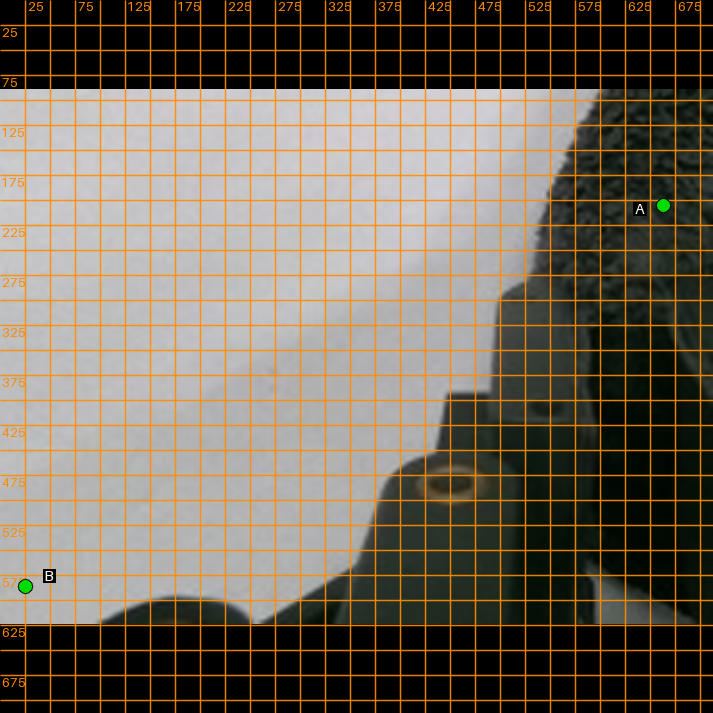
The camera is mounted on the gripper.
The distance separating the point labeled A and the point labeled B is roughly 94 millimeters.
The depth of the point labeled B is 117 millimeters.
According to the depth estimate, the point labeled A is 110 millimeters from the camera.
